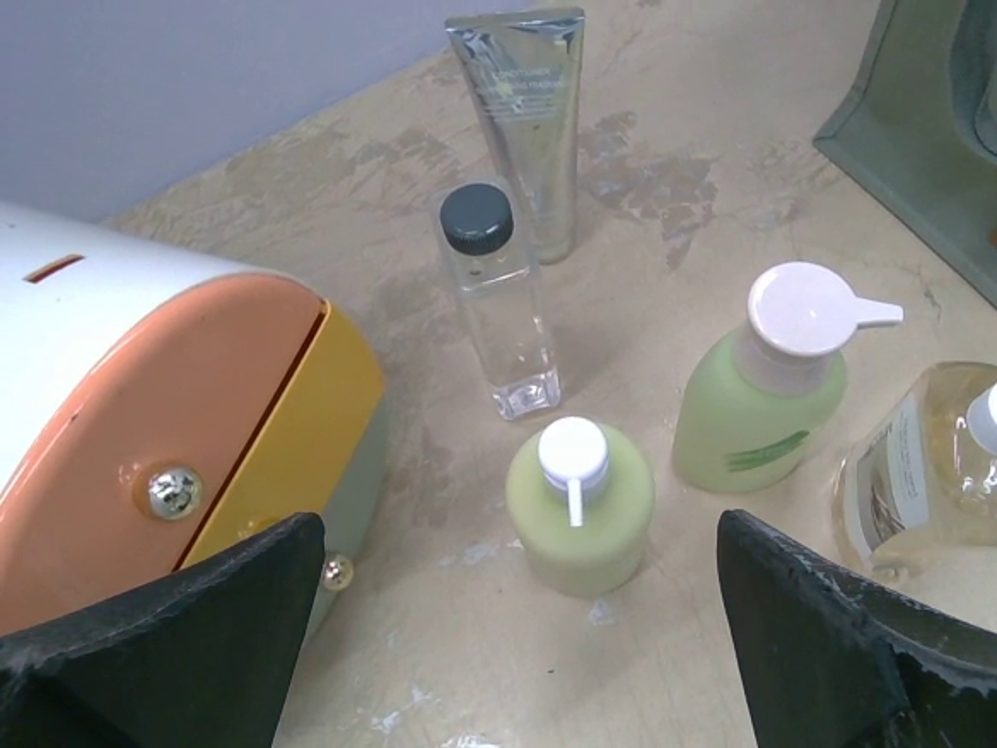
Query: Distance, please: fingertips to the tube @ (518, 58). (in centimetres) Just the number.
Result: 32.1
Query: Please check if the fingers are aligned to the black cap @ (475, 212) within 3 centimetres. Return a boolean.
Result: false
Query: From the tips of the fingers, how far forward along the approach axis is the bag @ (968, 81) in centimetres? Just the number.
Result: 30.4
Query: What distance is the pale green pump bottle @ (769, 385) from the robot's fingertips in centimetres? Just the number.
Result: 20.0
Query: how far sideways is the bag @ (968, 81) from the tool tip
(in centimetres)
Result: 24.3 right
